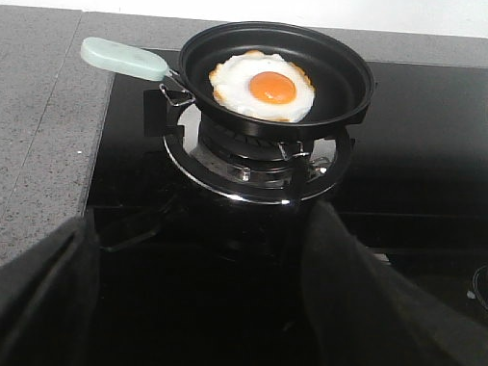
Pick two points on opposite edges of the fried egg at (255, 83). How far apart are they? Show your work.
Real size ≈ 9.1 cm
Edges: (209, 75), (314, 94)
Apparent size = √((314 - 209)² + (94 - 75)²) = 107 px
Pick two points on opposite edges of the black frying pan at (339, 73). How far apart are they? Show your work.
Real size ≈ 22.1 cm
Edges: (83, 41), (369, 101)
Apparent size = √((369 - 83)² + (101 - 41)²) = 292 px
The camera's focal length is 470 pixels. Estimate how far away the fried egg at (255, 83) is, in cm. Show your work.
Distance = focal length · real size / apparent size = 470 · 9.1 / 107 = 40.0 cm
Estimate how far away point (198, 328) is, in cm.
30.4
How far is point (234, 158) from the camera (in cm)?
40.5
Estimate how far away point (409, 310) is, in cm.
7.8
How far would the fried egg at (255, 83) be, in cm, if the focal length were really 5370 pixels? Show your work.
Distance = focal length · real size / apparent size = 5370 · 9.1 / 107 = 456.7 cm
